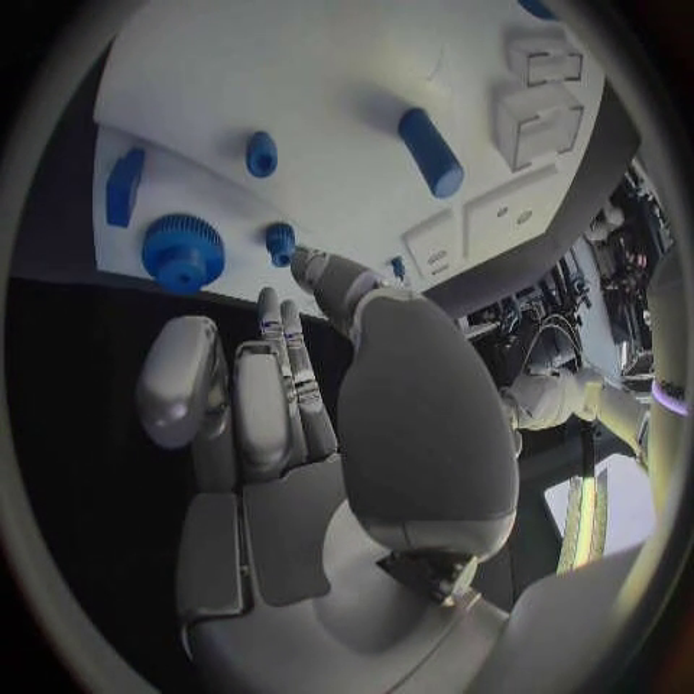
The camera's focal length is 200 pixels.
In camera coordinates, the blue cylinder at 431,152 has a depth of 0.061 m.
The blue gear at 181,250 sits 0.094 m from the camera.
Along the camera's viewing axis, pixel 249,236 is 0.125 m out.
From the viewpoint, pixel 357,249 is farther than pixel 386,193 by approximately 0.060 m.
